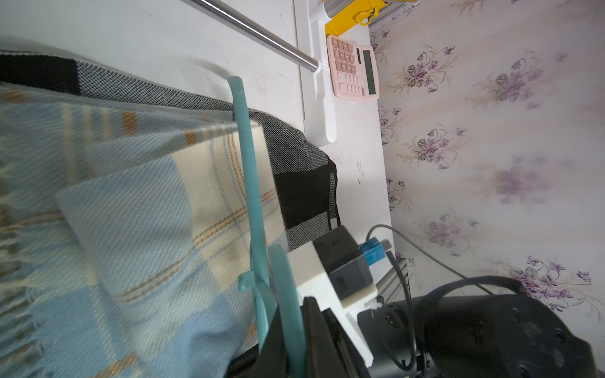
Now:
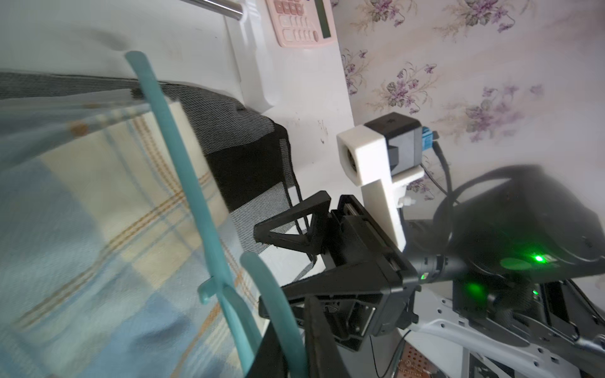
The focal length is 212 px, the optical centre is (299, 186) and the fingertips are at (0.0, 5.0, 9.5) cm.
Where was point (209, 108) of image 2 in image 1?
[283, 136]
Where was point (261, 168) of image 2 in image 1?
[312, 195]
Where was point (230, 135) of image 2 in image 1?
[295, 161]
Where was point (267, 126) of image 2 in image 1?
[323, 159]
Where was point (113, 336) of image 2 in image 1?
[182, 327]
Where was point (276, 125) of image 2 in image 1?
[329, 159]
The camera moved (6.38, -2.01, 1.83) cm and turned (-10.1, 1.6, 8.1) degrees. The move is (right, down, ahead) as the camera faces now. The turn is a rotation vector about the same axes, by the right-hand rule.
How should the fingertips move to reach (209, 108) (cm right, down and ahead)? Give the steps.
In image 1: (283, 136)
Lens distortion: small
With the camera's turn undone = (283, 136) rotated by (10.1, -1.6, -8.1) degrees = (266, 98)
Disparity in x = 266 − 209 = 57 px
Pixels from centre = 266 − 299 = -33 px
Depth = (focal length × move right − pixels from centre × move ahead) ÷ disparity = (212 × 6.38 − (-33) × 1.83) ÷ 57 = (1352.56 − (-60.39)) ÷ 57 = 1412.95 ÷ 57 = 24.8 cm
Right of the camera ≈ -10.5 cm
Down from the camera ≈ -8.5 cm
Offset = (right, down, depth) − fingertips = (-10.5, -8.5, 24.8) − (0.0, 5.0, 9.5) = (-10.5, -13.5, 15.3) cm
Would the fingertips close on that exact spot? no
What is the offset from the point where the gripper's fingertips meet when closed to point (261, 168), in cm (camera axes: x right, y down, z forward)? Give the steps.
In image 1: (312, 195)
Lens distortion: small
With the camera's turn undone = (312, 195) rotated by (10.1, -1.6, -8.1) degrees = (305, 156)
Disparity in x = 305 − 261 = 44 px
Pixels from centre = 305 − 299 = 6 px
Depth = (focal length × move right − pixels from centre × move ahead) ÷ disparity = (212 × 6.38 − 6 × 1.83) ÷ 44 = (1352.56 − 10.98) ÷ 44 = 1341.58 ÷ 44 = 30.5 cm
Right of the camera ≈ -5.5 cm
Down from the camera ≈ -2.4 cm
Offset = (right, down, depth) − fingertips = (-5.5, -2.4, 30.5) − (0.0, 5.0, 9.5) = (-5.5, -7.4, 21.0) cm
Would the fingertips close on that exact spot? no
